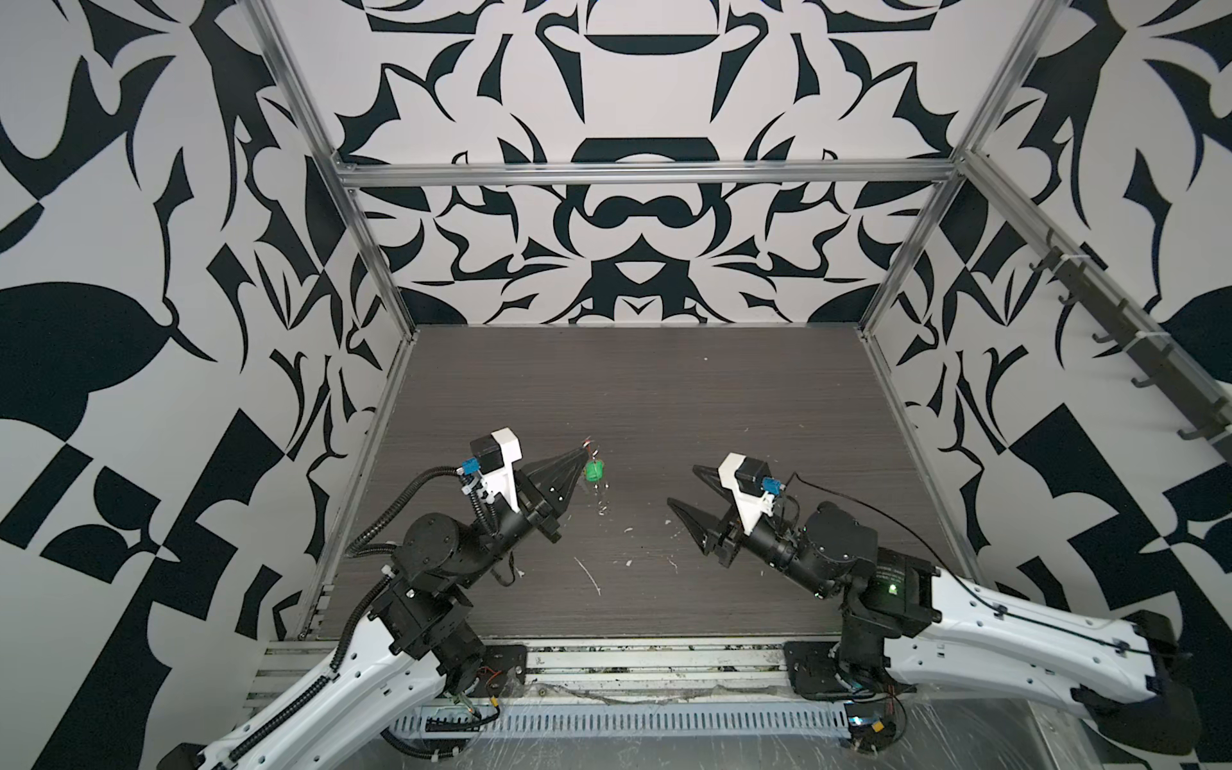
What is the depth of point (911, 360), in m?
1.116
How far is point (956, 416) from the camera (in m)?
0.961
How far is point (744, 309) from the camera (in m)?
1.246
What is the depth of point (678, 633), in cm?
79.0
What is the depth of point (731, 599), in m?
0.820
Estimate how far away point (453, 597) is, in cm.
53.2
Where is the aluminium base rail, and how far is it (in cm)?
(657, 673), 75.8 cm
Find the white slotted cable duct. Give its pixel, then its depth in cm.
(772, 718), 71.6 cm
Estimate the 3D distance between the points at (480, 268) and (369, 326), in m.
0.283
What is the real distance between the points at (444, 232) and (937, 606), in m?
1.069
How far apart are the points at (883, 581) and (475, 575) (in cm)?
44.3
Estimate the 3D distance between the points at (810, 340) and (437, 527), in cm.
103.7
